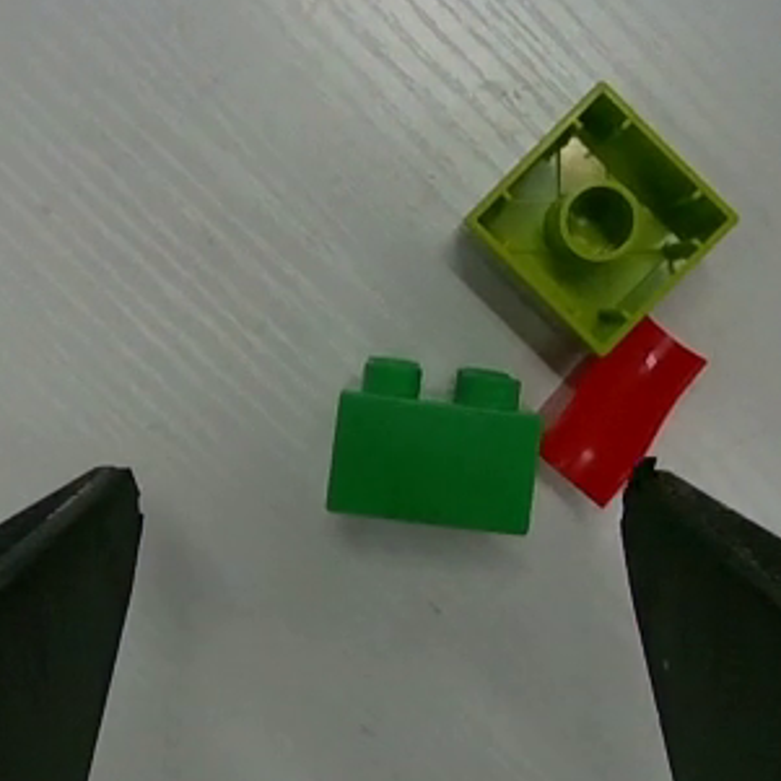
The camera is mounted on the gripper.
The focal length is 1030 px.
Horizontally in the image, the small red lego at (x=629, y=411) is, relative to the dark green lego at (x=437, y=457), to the right.
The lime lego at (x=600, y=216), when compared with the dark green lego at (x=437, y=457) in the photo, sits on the right.
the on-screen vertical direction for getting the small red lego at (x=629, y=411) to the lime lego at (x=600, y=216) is up
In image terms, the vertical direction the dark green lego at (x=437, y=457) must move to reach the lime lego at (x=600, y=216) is up.
